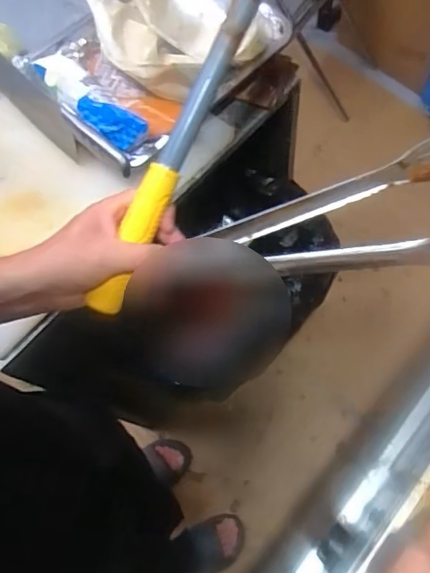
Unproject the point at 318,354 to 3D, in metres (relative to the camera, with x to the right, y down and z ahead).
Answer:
(0.317, 0.196, 1.444)

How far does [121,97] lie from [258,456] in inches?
37.55

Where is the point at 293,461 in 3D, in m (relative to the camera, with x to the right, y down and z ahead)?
(0.221, 0.458, 1.326)

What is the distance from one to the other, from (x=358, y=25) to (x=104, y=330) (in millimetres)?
1393

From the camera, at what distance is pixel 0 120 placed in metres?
0.768

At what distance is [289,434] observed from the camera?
134.7 centimetres

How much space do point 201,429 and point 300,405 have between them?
274 mm

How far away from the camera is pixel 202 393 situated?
4.483ft

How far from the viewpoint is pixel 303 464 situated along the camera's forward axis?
4.357 ft

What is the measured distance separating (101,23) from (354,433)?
1.135 meters

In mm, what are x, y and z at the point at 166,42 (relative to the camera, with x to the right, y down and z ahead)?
(-61, -352, 731)

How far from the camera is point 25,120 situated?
2.505 ft

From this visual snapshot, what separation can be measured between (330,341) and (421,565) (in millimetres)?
1169

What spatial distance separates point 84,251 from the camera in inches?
15.83

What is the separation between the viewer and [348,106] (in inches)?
61.49

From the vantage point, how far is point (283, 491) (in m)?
1.299

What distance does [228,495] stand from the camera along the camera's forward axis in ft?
4.263
